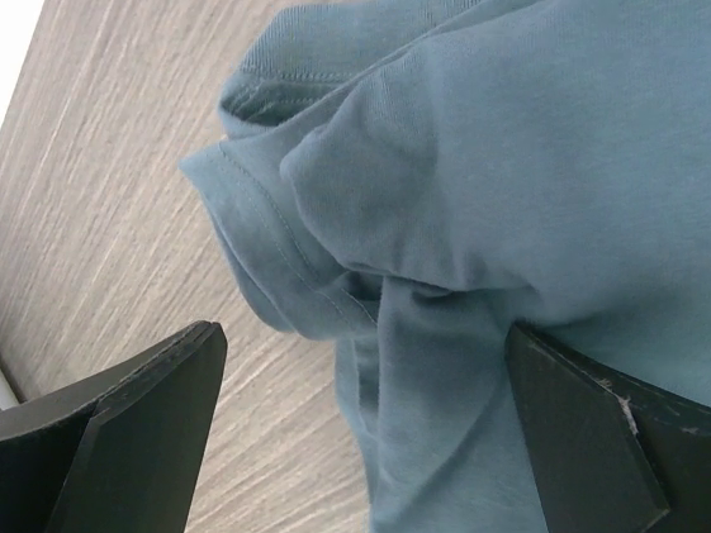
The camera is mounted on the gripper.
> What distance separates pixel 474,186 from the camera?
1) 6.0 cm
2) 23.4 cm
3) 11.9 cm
3
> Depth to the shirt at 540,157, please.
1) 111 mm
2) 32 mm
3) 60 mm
1
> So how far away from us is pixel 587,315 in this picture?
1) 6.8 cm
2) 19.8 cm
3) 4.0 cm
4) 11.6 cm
4
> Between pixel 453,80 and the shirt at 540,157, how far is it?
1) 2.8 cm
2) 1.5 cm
1
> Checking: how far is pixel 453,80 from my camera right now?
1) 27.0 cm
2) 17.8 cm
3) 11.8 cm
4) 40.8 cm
3
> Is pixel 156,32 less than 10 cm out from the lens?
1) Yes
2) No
2
